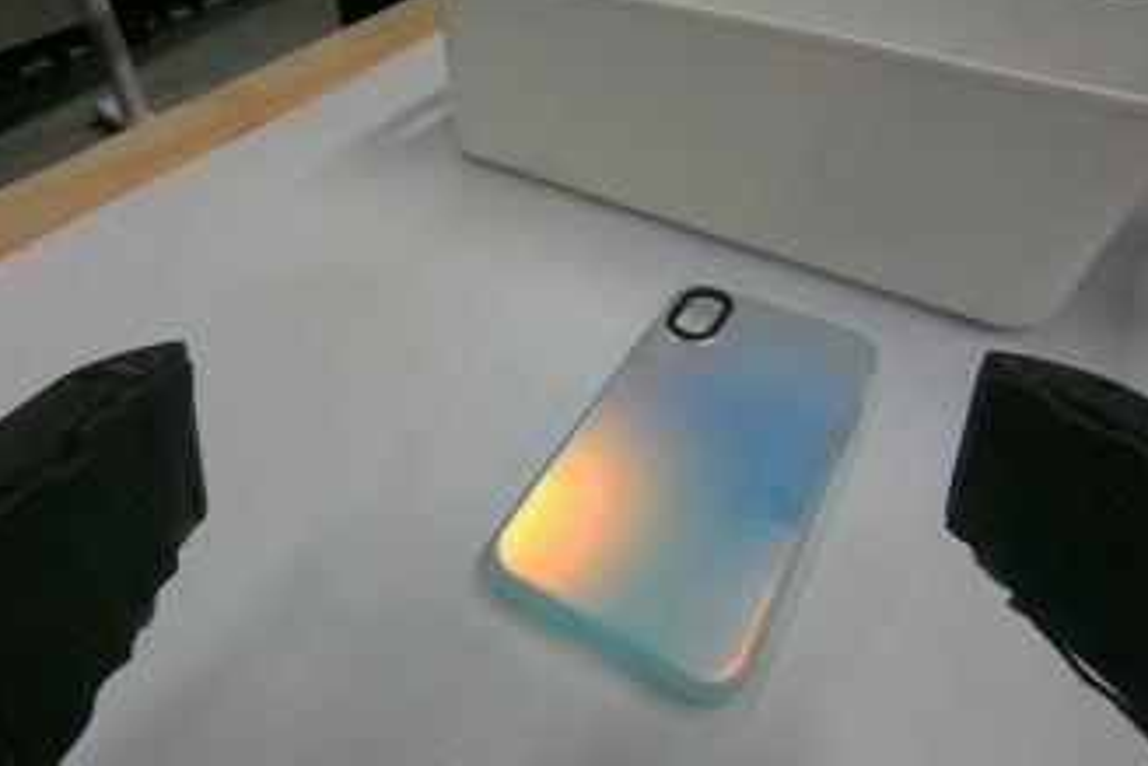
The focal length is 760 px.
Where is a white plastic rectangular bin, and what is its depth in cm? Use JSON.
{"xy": [908, 120], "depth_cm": 24.7}
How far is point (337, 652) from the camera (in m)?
0.20
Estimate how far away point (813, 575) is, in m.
0.21
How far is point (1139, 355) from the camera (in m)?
0.27
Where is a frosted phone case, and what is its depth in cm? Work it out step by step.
Location: (645, 547)
Endpoints: (583, 422), (805, 533)
Apparent span = sqrt((805 - 583)^2 + (533 - 422)^2) = 248 px
True span: about 7.4 cm
Distance from the camera = focal length * true span / apparent span = 760 * 7.4 / 248 = 22.7 cm
